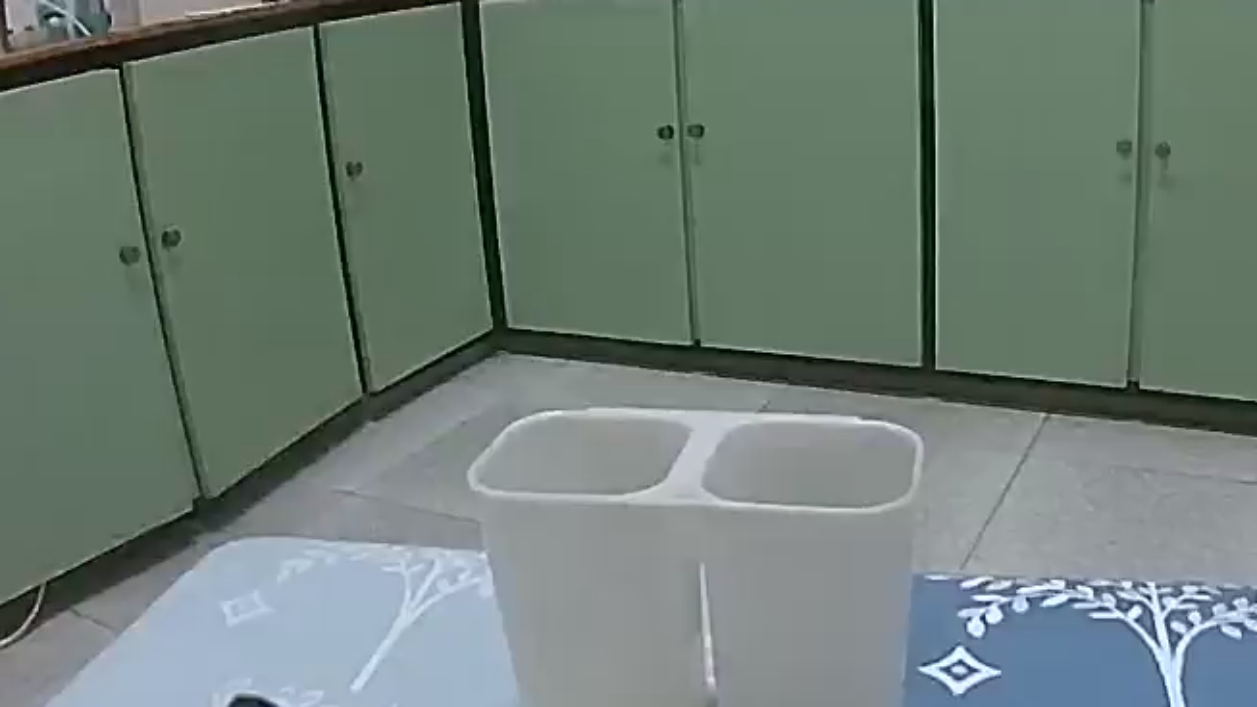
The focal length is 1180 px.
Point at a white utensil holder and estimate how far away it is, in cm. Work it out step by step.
Location: (616, 517)
Opposite edges: (494, 577), (907, 612)
Span in the image = √((907 - 494)² + (612 - 577)²) = 414 px
Actual span ≈ 14.3 cm
Distance = focal length · actual span / span in the image = 1180 · 14.3 / 414 = 40.8 cm
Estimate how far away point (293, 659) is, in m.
0.496
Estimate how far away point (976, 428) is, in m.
2.015
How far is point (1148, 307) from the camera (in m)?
1.936
